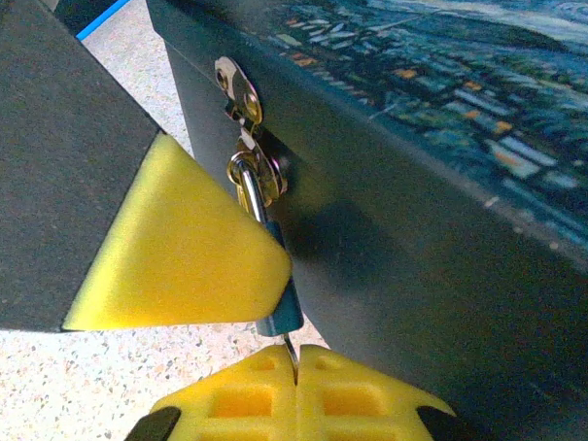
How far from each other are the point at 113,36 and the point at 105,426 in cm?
47.0

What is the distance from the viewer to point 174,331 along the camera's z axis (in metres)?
0.193

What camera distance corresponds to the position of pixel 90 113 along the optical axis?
59 millimetres

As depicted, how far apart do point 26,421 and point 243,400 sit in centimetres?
19.7

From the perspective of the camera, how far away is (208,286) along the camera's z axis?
0.070 metres

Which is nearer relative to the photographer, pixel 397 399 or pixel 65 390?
pixel 397 399

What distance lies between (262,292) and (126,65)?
0.415 meters

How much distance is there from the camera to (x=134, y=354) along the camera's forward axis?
19.5 cm

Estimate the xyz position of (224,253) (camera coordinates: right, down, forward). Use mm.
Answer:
(-13, 6, 71)

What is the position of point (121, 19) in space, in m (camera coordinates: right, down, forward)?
(-0.228, -0.267, 0.502)

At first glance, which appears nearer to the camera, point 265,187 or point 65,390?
point 265,187

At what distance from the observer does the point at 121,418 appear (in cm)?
17.8

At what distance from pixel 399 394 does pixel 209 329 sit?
0.442 ft

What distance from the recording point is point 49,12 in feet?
0.196

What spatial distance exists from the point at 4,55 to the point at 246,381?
0.223 ft

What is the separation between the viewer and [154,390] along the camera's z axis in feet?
0.587

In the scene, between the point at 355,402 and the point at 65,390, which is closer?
the point at 355,402

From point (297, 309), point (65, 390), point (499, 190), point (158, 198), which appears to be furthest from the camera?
point (65, 390)

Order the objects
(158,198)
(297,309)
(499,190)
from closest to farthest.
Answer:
1. (499,190)
2. (158,198)
3. (297,309)

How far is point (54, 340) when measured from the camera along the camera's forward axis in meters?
0.223

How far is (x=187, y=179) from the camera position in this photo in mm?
62

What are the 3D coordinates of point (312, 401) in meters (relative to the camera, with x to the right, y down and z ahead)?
(0.003, 0.031, 0.065)

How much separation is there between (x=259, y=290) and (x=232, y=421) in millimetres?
26
